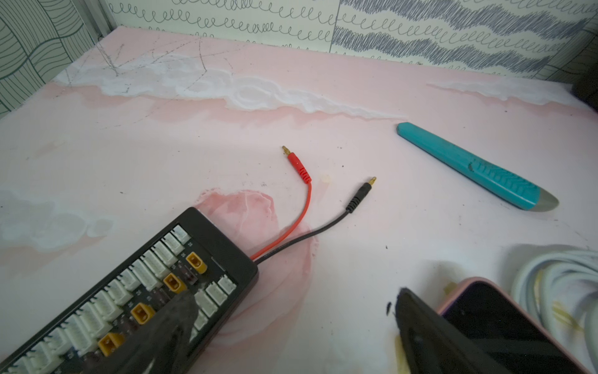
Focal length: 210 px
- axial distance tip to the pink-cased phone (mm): 32
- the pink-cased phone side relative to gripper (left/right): right
